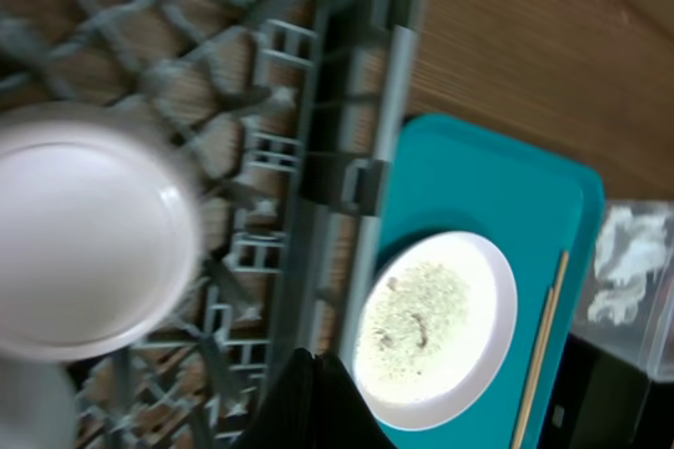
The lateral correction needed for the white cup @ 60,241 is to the left.
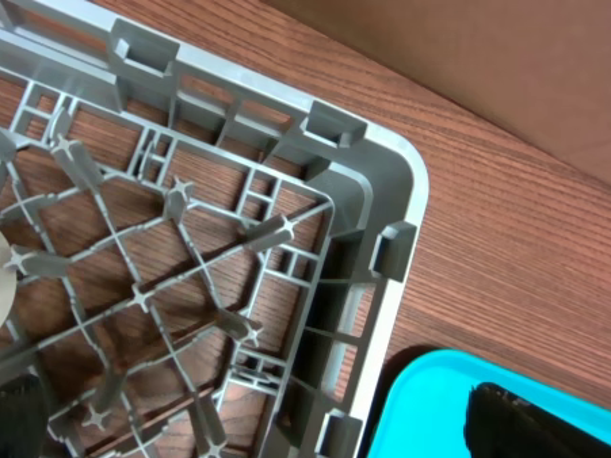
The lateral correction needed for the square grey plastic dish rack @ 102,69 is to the left.
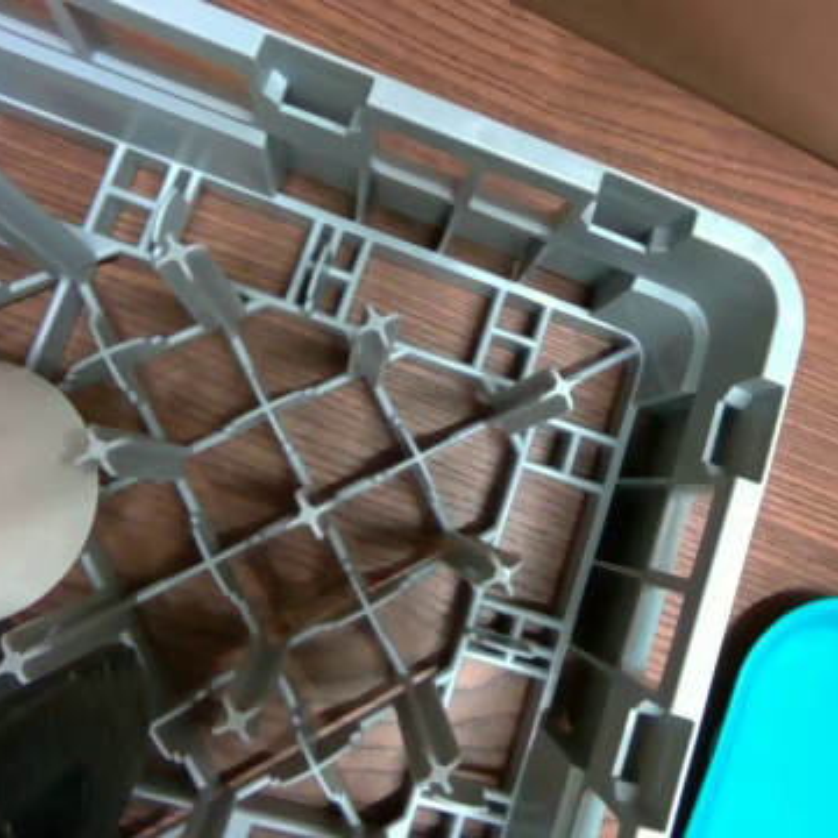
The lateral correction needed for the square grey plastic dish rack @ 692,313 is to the right.
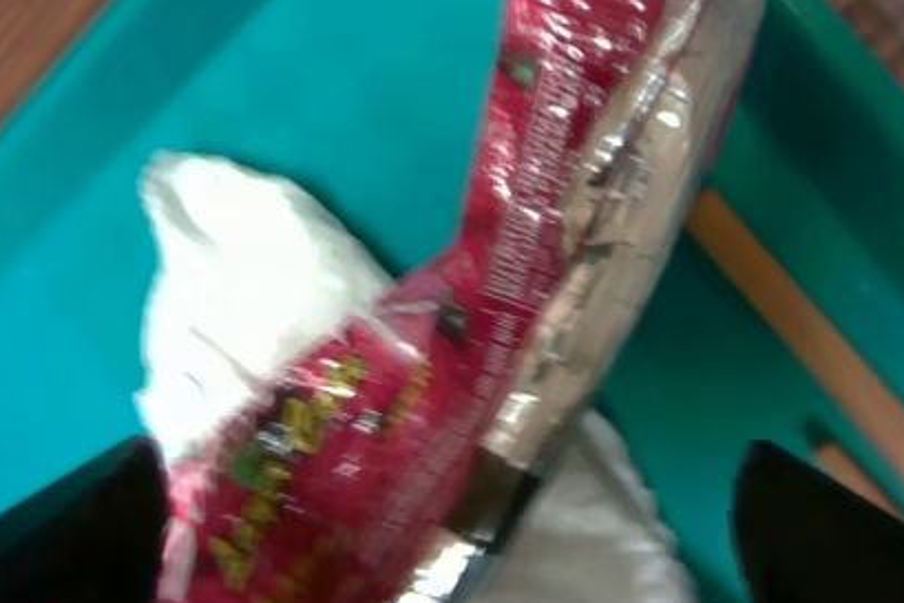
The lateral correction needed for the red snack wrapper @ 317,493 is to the left.
